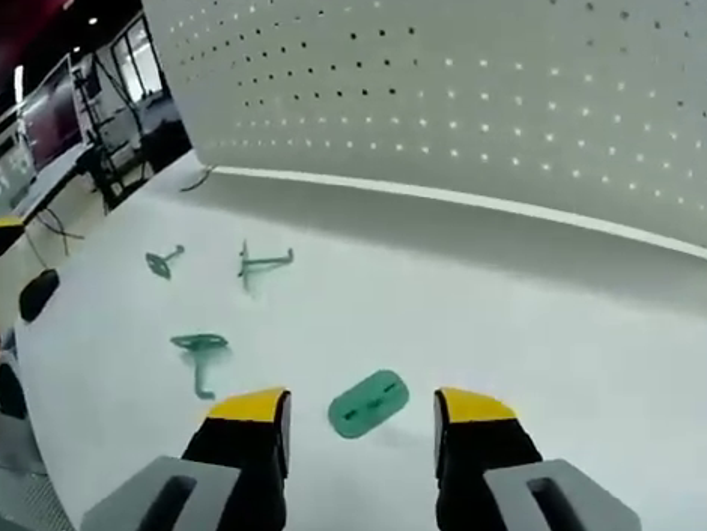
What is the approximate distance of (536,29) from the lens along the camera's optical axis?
0.137 metres

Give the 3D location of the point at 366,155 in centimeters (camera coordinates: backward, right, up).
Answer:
(-29.0, 1.2, 10.4)

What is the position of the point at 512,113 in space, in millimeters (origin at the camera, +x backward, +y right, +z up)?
(-192, 116, 110)

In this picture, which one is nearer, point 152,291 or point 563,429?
point 563,429

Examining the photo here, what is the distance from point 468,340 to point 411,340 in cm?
3.5

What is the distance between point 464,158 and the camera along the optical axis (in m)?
0.241

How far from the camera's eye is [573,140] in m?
0.178

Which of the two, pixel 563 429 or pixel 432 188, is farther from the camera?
pixel 432 188

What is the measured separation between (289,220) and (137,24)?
6316 millimetres

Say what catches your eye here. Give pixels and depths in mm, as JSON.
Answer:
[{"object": "perforated panel", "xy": [479, 51], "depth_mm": 171}, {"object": "mounting plate", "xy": [367, 402], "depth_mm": 157}, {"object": "counter", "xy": [596, 354], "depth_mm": 146}, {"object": "green hook assembly", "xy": [199, 354], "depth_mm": 208}]

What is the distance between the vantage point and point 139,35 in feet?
11.452

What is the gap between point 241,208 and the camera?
34.3 centimetres

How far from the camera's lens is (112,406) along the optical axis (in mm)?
180

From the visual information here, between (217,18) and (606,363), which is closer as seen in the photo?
(606,363)

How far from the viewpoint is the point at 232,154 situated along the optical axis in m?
0.390

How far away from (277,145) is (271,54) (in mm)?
109

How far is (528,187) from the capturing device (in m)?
0.227

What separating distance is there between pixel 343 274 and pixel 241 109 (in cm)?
23.9
